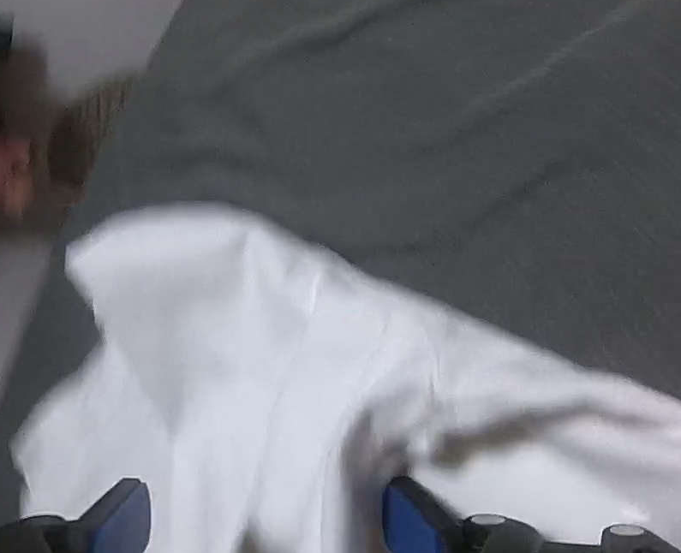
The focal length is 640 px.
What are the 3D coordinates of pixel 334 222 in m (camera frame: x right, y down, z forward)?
(-0.002, -0.020, 0.228)

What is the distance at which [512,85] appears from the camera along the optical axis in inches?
7.03

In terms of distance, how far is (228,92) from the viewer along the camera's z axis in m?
0.353

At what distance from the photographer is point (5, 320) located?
4.289 feet

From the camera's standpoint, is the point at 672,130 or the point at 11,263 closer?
the point at 672,130

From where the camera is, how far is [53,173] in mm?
1524

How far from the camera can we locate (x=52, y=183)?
4.969 feet

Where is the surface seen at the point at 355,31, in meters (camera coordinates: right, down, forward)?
(0.009, -0.107, 0.262)

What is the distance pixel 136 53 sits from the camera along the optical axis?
153.6 cm

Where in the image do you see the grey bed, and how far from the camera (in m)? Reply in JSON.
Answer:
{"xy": [557, 32], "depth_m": 0.171}

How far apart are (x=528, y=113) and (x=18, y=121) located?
1.642 metres

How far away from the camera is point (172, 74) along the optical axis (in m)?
0.457

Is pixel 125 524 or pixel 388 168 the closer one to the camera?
pixel 125 524

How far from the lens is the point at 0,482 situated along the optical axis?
21.28 inches

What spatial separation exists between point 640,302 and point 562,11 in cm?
9.5

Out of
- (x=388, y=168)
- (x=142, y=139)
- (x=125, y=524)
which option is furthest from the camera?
(x=142, y=139)

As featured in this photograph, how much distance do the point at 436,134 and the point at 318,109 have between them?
8.0 cm

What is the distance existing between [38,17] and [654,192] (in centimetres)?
161.6
